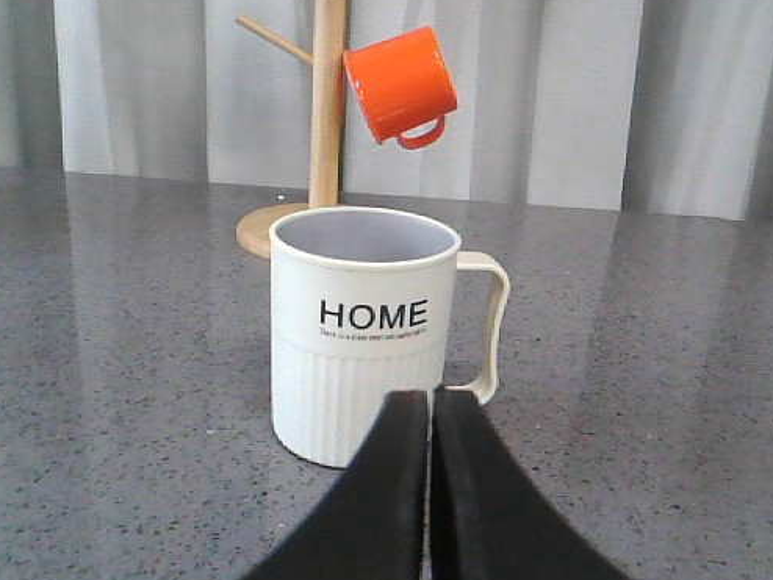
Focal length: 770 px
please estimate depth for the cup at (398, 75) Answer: 55.0 centimeters
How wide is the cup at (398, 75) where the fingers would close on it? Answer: 6.9 centimeters
